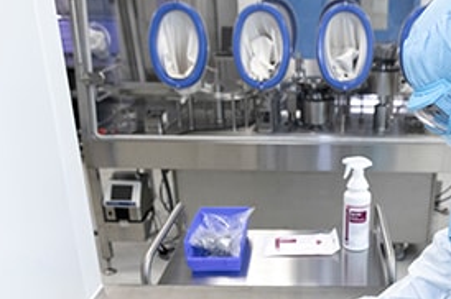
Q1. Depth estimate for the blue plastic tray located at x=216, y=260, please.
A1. 197 cm

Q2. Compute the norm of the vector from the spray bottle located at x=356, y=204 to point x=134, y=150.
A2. 171 cm

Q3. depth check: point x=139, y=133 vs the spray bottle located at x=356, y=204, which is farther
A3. point x=139, y=133

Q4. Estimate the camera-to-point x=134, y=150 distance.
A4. 339 cm

